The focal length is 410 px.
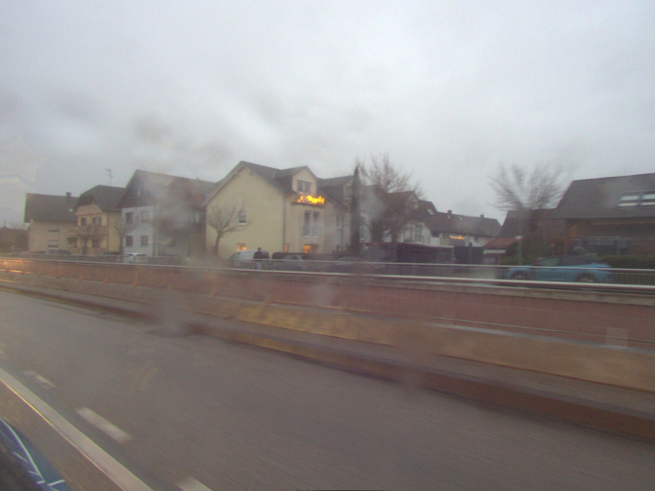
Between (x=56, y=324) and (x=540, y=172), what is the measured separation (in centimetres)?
1491

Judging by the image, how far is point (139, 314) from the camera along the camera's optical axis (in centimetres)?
999

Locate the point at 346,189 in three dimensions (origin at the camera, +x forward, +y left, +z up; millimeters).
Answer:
(39320, -1850, 5268)

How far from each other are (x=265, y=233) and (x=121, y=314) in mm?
25033

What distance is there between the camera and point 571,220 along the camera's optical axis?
30.9 metres

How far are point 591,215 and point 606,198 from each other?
284 cm

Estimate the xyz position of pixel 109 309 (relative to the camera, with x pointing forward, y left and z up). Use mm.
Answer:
(11067, 5748, -1656)

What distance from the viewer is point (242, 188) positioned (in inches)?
1468

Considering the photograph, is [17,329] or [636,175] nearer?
[17,329]

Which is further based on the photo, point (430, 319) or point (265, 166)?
point (265, 166)

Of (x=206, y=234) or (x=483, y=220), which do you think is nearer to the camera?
(x=206, y=234)

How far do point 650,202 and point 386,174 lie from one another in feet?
61.2

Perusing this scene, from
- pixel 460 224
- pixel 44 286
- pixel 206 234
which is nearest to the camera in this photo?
pixel 44 286

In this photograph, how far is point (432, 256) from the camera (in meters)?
30.3

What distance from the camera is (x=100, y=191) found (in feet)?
185

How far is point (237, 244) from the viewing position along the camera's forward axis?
3757 cm

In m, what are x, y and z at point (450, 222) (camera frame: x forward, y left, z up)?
(65.84, -20.09, 3.69)

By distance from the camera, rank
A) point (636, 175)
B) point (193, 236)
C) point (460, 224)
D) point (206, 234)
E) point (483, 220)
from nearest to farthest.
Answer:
point (636, 175) → point (206, 234) → point (193, 236) → point (460, 224) → point (483, 220)

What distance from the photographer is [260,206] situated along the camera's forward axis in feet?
117

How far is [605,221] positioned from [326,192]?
20.5 meters

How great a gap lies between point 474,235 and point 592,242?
34.5 metres

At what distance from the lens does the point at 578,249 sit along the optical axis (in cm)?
2964

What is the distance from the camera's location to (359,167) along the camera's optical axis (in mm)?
34001
